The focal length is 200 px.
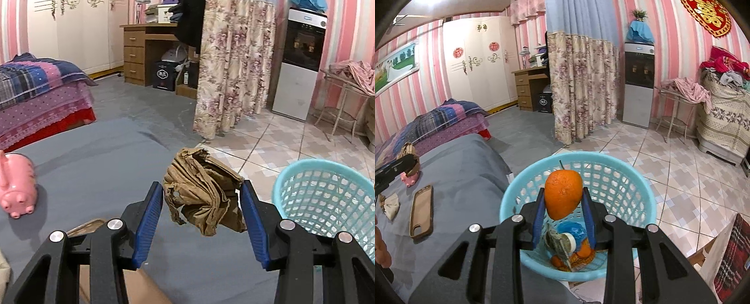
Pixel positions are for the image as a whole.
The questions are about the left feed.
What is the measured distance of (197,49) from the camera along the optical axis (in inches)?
58.68

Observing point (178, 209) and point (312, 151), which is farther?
point (312, 151)

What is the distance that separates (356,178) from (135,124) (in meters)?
0.491

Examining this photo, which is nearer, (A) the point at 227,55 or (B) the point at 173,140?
(A) the point at 227,55

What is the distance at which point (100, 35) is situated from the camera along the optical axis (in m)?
2.285

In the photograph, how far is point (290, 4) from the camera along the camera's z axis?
1401 millimetres

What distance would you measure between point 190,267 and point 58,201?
209 mm

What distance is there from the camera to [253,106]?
1.532m

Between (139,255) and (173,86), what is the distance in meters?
2.154

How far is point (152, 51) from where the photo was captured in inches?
81.33

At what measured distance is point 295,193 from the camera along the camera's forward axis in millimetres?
378

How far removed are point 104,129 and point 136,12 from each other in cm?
266.0

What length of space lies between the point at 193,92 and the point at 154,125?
0.673 meters

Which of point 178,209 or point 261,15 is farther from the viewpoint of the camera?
point 261,15

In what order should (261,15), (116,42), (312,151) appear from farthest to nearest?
(116,42) → (312,151) → (261,15)

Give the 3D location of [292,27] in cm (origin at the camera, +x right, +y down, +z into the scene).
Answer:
(88.9, -105.5, 132.0)

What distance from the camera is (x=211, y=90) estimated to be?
1.072 metres

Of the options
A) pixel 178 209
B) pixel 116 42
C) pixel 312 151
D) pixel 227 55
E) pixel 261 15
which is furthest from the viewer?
pixel 116 42

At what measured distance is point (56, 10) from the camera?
5.179 ft

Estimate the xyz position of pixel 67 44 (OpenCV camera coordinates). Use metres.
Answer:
(-1.524, -1.295, 1.947)

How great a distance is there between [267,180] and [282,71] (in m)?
1.084

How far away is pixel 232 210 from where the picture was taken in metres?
0.113

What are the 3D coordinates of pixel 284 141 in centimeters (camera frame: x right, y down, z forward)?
(70.9, -7.0, 137.7)
